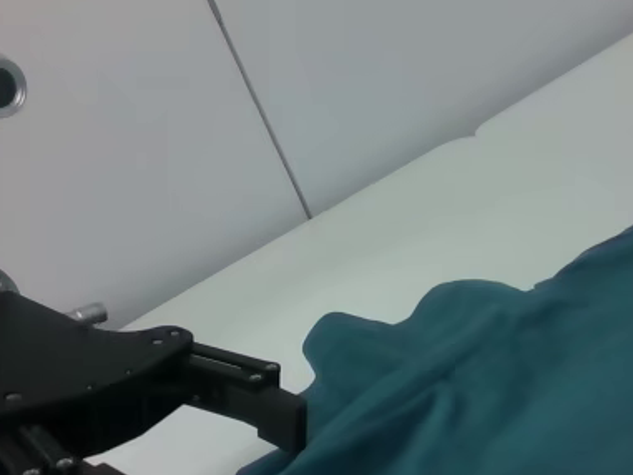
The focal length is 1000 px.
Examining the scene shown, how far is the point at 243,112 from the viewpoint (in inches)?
34.11

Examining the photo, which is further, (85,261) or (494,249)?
(85,261)

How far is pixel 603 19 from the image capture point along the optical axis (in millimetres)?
969

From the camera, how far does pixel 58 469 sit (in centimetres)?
30.9

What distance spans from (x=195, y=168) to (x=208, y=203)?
3.2 cm

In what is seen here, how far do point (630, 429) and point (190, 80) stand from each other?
523 mm

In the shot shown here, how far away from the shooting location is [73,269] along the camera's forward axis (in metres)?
0.846

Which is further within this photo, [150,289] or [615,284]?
[150,289]

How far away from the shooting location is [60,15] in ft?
2.618

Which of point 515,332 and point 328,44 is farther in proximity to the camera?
point 328,44

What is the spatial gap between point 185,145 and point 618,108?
355mm

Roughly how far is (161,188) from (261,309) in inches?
6.65

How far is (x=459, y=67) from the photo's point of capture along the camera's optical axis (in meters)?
0.925

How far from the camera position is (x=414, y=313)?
2.024 ft

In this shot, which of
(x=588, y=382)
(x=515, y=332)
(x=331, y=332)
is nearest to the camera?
(x=588, y=382)

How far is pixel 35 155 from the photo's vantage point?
815mm

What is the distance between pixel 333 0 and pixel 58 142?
257mm

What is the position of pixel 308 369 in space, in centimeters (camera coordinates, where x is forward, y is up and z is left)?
(62.6, -8.3, 0.5)

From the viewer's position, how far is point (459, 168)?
835mm

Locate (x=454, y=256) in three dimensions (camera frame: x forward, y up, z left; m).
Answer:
(0.682, -0.013, -0.094)

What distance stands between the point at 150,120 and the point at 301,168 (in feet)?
0.458

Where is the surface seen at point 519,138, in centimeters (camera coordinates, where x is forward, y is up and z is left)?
(83.9, 8.2, -16.9)

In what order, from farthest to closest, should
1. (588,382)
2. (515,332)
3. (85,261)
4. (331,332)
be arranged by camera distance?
(85,261)
(331,332)
(515,332)
(588,382)
